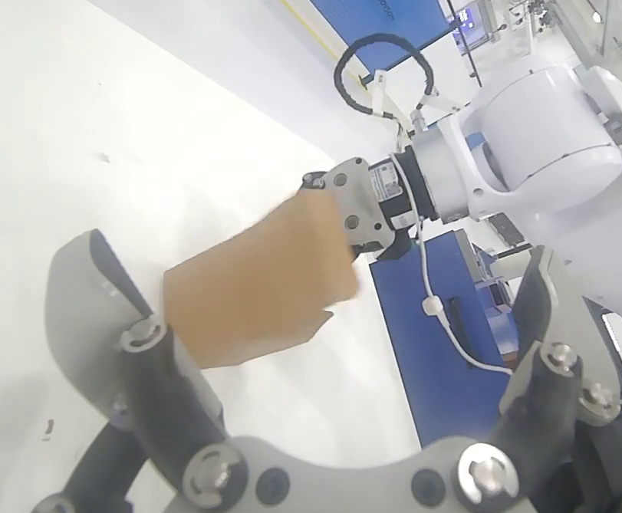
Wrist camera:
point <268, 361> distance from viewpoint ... 39.3 cm.
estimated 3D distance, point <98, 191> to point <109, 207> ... 1.5 cm.
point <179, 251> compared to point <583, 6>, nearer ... Point <179, 251>.
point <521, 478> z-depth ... 6.0 cm.
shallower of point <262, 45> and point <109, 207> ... Point <109, 207>.
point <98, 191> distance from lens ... 30.9 cm.
